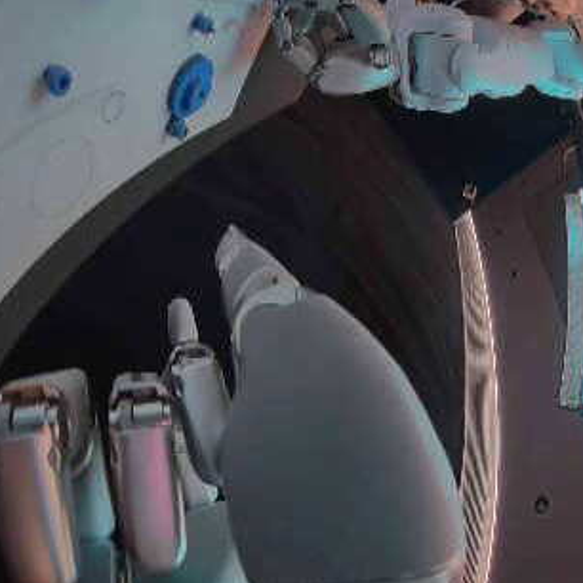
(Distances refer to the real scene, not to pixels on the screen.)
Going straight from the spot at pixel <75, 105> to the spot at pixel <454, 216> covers 332.4 cm.
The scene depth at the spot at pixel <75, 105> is 12.2 cm.
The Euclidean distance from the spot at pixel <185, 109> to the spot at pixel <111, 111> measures 9.6 cm.
